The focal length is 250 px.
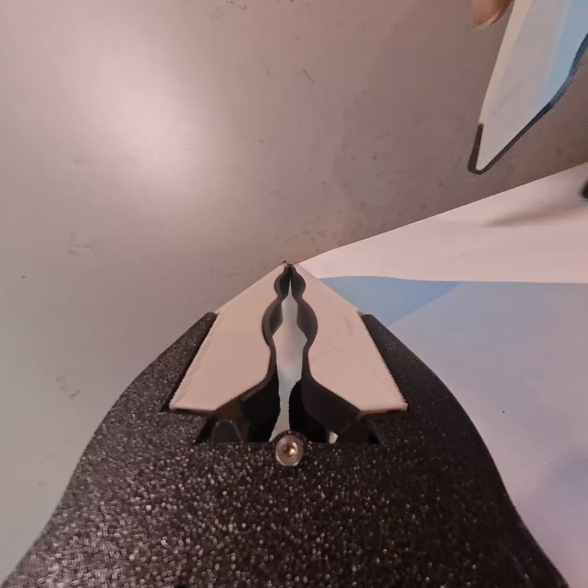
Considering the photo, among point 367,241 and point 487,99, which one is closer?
point 487,99

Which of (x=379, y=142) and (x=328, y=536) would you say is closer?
(x=328, y=536)

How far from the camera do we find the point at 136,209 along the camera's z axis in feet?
0.522

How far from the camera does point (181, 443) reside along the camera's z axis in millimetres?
57

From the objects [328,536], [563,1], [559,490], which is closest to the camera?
[328,536]

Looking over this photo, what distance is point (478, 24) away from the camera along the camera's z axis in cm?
11.4

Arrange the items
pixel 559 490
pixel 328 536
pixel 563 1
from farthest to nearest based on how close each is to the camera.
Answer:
pixel 559 490 → pixel 563 1 → pixel 328 536

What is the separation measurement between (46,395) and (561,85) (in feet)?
0.884

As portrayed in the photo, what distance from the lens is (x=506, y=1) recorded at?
0.103m

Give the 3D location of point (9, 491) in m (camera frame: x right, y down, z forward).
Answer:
(-0.168, 0.117, 0.146)

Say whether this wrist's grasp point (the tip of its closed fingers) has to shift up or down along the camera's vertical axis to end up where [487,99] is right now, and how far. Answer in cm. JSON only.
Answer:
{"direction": "up", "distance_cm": 5.0}

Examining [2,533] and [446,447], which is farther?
[2,533]

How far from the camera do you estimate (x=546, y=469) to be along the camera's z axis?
143 mm

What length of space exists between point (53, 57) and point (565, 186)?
0.346 m

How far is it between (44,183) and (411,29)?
0.263 m

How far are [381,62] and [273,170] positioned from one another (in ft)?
0.337

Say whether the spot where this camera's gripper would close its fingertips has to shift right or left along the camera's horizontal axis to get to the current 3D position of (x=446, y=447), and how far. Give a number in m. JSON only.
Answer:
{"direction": "right", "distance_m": 0.035}

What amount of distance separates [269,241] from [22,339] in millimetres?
165

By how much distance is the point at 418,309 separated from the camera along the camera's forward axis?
152 mm

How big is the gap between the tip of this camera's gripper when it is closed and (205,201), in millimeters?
73

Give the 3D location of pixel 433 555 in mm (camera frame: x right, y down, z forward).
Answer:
(22, 42, 39)

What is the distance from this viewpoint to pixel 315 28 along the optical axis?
6.55 inches

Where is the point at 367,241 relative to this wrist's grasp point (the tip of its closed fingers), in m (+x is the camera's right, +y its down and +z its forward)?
(0.046, -0.018, 0.003)

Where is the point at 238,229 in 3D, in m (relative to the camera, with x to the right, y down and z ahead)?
(-0.035, -0.041, 0.157)

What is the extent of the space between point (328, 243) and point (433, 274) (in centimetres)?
6.8

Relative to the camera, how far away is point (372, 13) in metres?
0.166

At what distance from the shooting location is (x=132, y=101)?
164 mm
